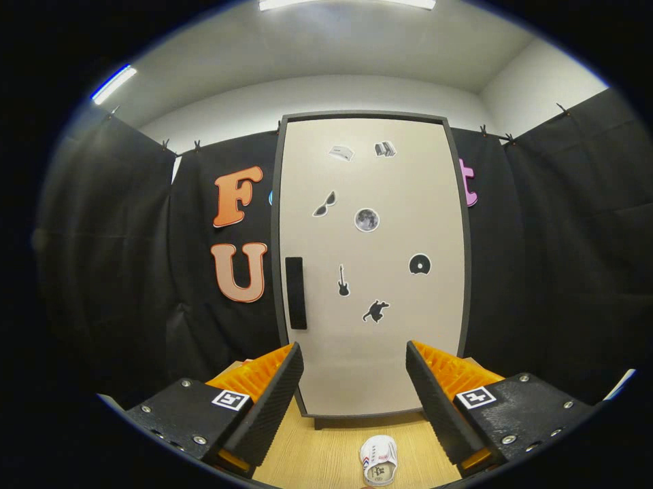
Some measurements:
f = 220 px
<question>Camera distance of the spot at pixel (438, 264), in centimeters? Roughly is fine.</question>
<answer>Depth: 38 centimeters.</answer>
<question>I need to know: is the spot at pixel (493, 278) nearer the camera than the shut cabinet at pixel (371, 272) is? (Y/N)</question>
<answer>N</answer>
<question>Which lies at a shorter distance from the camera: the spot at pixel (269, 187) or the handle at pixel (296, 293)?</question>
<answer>The handle at pixel (296, 293), I think.</answer>
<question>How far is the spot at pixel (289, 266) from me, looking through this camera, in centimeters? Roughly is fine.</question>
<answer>Its depth is about 40 centimeters.</answer>
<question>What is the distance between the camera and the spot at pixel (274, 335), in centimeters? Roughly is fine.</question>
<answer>The spot at pixel (274, 335) sits about 94 centimeters away.</answer>
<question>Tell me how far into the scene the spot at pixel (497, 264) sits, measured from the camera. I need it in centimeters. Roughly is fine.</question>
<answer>Maybe 91 centimeters.</answer>
